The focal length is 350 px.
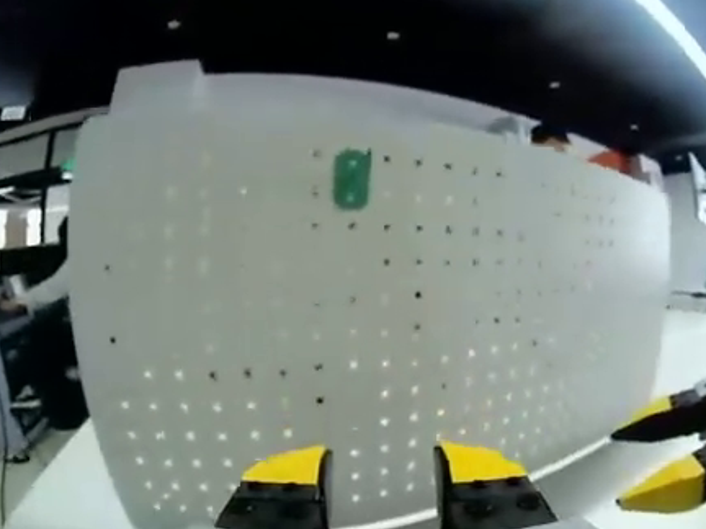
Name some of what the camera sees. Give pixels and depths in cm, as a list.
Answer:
- white pegboard mounting plate (388, 309): 25.5 cm

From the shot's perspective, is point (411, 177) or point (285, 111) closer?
point (285, 111)

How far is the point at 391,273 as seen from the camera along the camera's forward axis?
0.254m

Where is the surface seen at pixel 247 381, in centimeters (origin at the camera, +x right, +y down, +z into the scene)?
(-7.7, 8.2, 23.1)

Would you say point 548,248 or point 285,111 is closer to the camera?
point 285,111

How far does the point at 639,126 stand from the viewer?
278.3 centimetres

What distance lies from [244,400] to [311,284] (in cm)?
9.9

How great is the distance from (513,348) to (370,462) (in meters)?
0.164

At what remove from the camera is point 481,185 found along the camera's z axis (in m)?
0.271

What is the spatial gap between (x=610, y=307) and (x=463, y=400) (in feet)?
0.736

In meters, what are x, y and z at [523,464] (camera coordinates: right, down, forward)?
(0.186, 0.220, 0.303)

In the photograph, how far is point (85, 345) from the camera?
19.9 centimetres

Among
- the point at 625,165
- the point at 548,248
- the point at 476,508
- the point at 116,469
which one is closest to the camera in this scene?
the point at 476,508

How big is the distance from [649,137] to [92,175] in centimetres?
499.6

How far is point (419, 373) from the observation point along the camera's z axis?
0.263 meters

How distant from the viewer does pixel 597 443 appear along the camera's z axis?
1.118 ft

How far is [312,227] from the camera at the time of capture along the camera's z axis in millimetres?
240

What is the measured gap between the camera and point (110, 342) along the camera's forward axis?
20.4 centimetres
